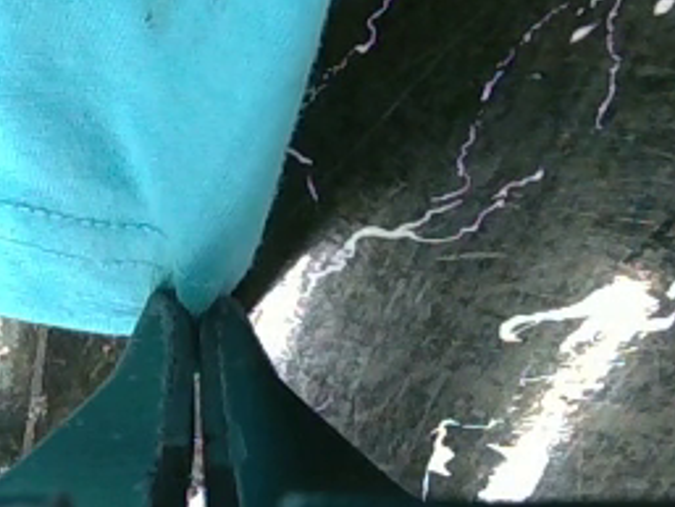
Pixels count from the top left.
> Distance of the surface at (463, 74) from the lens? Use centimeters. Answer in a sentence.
The surface at (463, 74) has a depth from the camera of 12.1 centimeters.
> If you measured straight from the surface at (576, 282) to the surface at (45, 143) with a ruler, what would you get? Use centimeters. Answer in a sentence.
The surface at (576, 282) and the surface at (45, 143) sit about 7.2 centimeters from each other.
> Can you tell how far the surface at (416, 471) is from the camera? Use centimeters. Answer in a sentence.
In camera coordinates, the surface at (416, 471) has a depth of 17.3 centimeters.
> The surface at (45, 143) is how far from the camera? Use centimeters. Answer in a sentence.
From where the picture was taken, the surface at (45, 143) is about 12.4 centimeters away.
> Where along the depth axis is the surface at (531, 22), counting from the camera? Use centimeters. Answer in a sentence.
The range from the camera to the surface at (531, 22) is 11.6 centimeters.
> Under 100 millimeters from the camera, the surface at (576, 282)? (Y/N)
N
